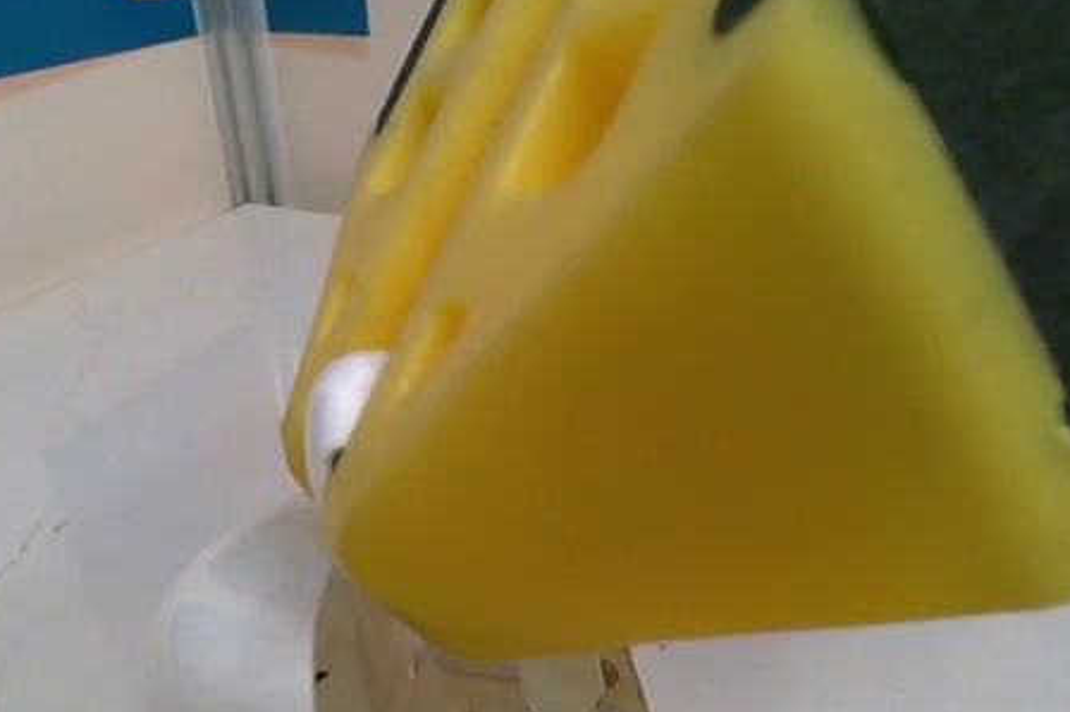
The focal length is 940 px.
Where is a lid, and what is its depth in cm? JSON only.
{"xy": [280, 660], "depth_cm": 6.0}
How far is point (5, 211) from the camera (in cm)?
62.7
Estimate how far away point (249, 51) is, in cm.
76.4
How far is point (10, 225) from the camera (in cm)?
63.3
